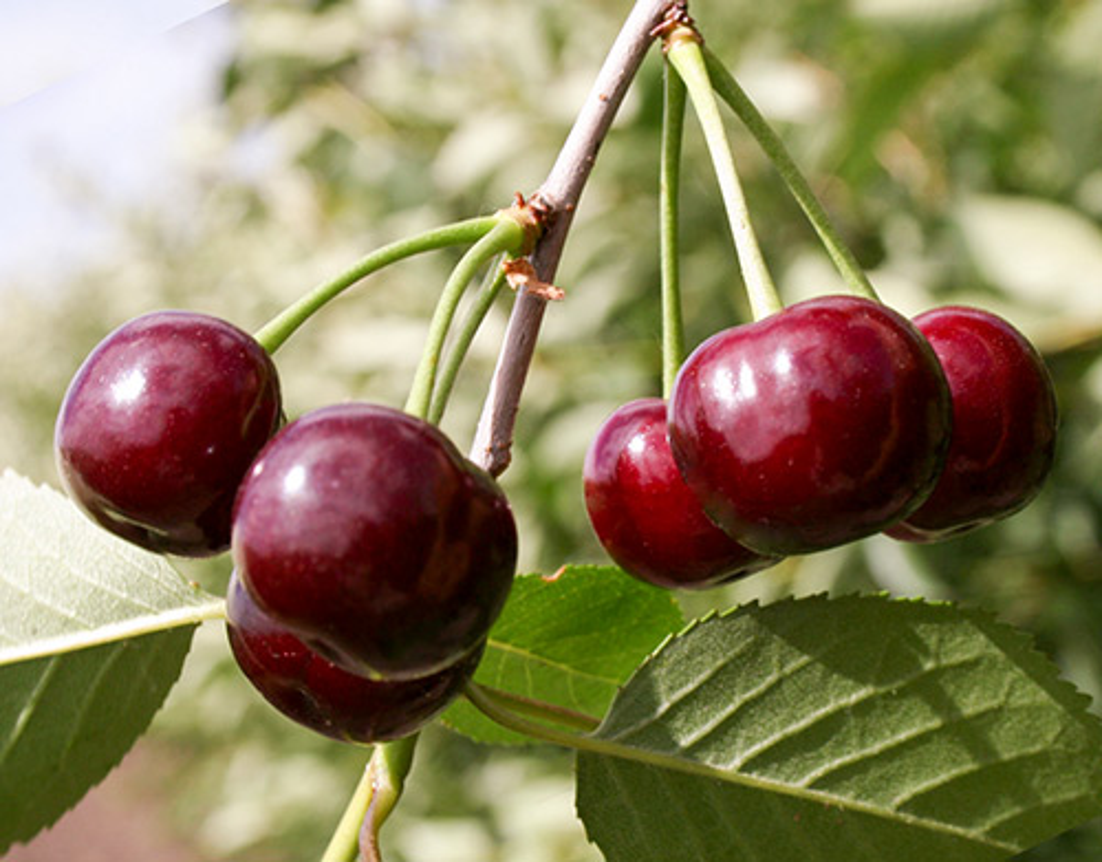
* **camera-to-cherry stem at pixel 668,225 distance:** 206 millimeters.
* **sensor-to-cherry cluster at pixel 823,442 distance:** 172 millimeters.
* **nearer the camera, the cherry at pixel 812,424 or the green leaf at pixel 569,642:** The cherry.
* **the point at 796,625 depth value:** 188 millimeters.
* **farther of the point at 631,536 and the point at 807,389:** The point at 631,536.
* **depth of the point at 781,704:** 190 millimeters.
